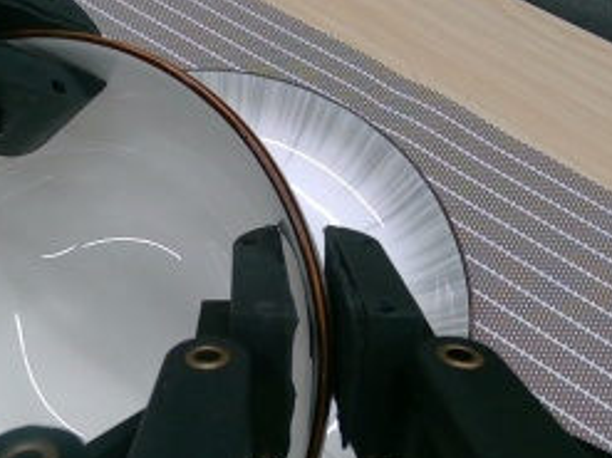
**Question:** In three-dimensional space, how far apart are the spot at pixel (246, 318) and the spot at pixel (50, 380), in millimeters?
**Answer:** 94

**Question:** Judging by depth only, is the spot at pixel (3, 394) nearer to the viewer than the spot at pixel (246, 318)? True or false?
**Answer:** false

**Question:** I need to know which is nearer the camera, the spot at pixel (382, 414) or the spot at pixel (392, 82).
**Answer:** spot at pixel (382, 414)

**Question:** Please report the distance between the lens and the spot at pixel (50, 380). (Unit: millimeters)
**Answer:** 136

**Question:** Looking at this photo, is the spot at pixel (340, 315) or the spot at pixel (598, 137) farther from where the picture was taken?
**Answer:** spot at pixel (598, 137)

